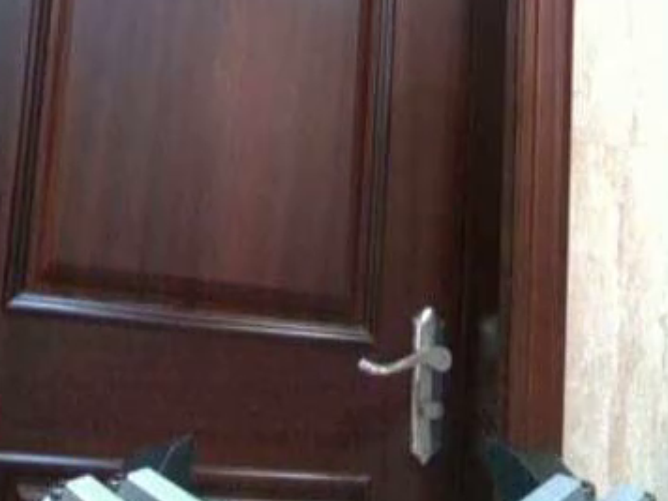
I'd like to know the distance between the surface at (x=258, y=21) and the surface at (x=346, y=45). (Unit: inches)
4.6
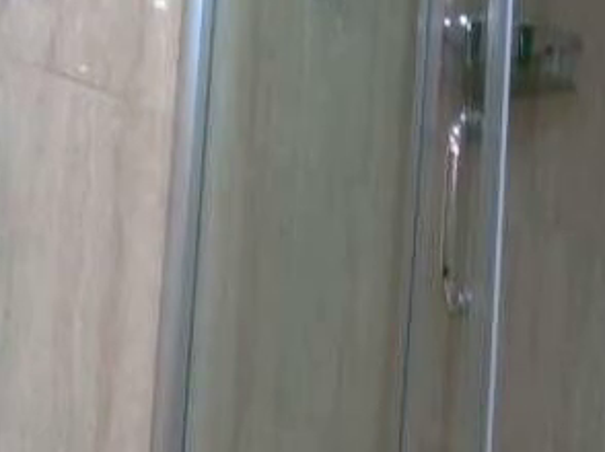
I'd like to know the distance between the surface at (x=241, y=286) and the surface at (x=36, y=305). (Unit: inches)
10.7
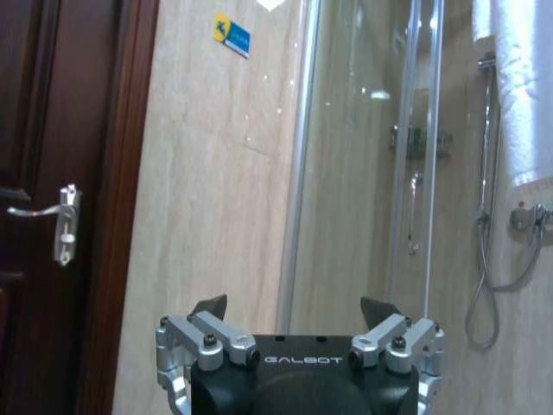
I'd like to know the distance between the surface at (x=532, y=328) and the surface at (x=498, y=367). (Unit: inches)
7.0
